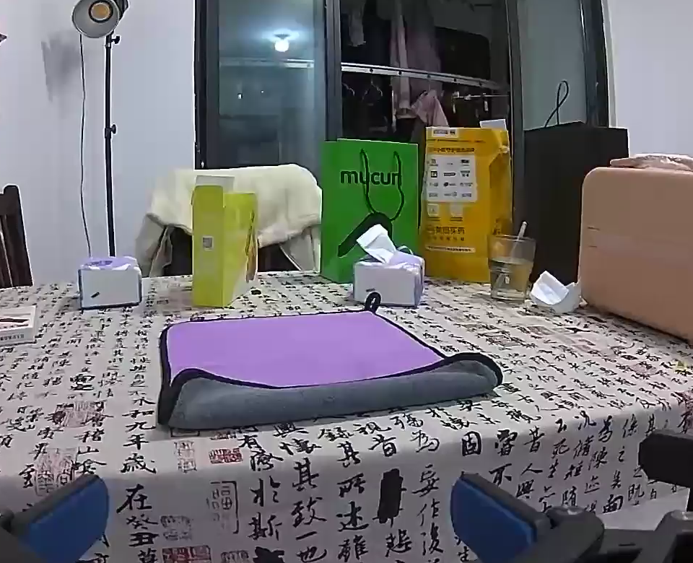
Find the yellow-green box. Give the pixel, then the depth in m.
(x=223, y=247), 0.77 m
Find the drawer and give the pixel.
I'd need a view that shows the drawer, and this one doesn't.
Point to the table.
(x=356, y=501)
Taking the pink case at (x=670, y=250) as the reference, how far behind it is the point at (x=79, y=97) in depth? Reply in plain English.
It's 1.24 m farther away.
